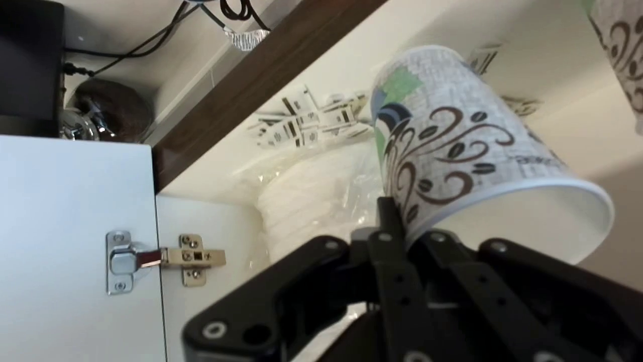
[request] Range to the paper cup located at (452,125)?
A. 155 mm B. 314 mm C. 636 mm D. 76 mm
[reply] A. 155 mm
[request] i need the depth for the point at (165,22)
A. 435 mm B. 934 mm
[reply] B. 934 mm
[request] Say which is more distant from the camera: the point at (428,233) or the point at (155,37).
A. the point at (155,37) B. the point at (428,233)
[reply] A. the point at (155,37)
